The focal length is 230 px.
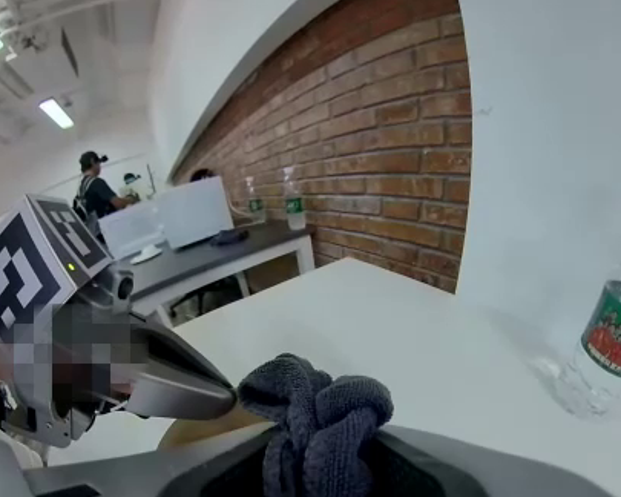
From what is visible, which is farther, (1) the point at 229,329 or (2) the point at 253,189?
(2) the point at 253,189

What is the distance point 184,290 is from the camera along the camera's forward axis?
68.1cm

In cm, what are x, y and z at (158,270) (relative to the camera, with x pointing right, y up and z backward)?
(-53.4, -5.6, -74.5)

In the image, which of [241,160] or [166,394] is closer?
[166,394]

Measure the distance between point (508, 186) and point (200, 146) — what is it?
2253mm

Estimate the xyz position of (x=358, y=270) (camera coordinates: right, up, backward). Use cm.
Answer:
(9.2, -4.2, -44.4)

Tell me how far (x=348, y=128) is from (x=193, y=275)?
626 millimetres

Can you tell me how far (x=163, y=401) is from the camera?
0.396 feet

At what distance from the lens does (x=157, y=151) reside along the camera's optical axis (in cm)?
384.6

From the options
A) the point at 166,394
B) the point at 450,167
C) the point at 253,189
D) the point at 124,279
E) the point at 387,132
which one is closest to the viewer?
the point at 166,394

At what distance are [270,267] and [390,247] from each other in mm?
874

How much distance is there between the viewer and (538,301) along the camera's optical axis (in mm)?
206

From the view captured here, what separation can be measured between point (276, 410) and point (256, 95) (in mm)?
1199

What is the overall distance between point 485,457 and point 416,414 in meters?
0.13

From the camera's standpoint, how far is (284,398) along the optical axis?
87mm

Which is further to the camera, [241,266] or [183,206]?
[183,206]

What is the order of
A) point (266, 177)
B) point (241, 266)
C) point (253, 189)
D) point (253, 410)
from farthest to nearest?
point (253, 189) → point (266, 177) → point (241, 266) → point (253, 410)

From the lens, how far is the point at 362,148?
624 mm

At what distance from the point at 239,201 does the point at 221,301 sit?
1.01 meters

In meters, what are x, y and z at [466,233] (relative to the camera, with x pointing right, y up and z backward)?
(0.213, 0.029, -0.287)

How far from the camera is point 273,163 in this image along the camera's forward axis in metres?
1.03

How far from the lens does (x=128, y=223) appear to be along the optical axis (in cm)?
112.3

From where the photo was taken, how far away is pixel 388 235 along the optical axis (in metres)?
0.63
